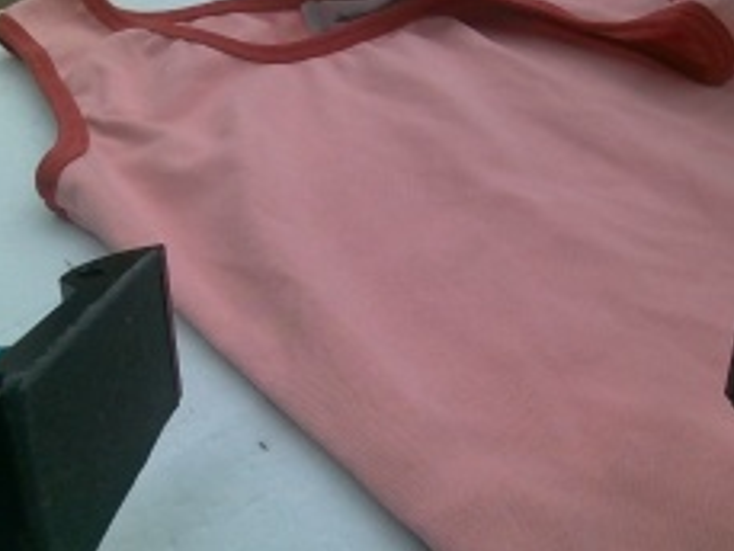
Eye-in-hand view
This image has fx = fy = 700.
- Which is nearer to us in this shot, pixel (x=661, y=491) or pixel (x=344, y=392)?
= pixel (x=661, y=491)
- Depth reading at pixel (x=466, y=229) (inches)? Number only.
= 7.7
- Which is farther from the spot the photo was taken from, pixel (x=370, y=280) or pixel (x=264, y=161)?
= pixel (x=264, y=161)
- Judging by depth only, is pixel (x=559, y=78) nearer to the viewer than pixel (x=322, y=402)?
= No
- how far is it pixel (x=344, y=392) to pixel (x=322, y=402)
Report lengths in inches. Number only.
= 0.2
